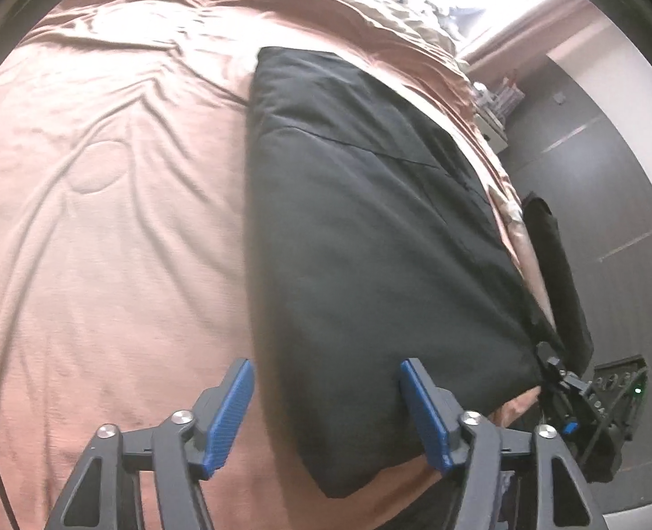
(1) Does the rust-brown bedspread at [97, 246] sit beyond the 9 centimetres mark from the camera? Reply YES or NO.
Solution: YES
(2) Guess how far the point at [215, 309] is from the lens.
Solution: 15.1 centimetres
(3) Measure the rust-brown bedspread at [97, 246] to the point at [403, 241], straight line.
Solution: 18.7 centimetres
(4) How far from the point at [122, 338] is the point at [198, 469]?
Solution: 9.8 centimetres
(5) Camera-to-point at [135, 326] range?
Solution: 12.3 centimetres
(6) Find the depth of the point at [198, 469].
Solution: 5.5 centimetres
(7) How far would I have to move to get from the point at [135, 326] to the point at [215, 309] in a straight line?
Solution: 4.9 centimetres
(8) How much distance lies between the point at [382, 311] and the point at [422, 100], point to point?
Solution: 62.1 centimetres
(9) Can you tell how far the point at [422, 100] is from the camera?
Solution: 54.9 centimetres
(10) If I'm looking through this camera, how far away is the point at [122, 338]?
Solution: 11.6 centimetres
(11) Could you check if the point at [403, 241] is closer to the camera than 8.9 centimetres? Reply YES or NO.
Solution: NO
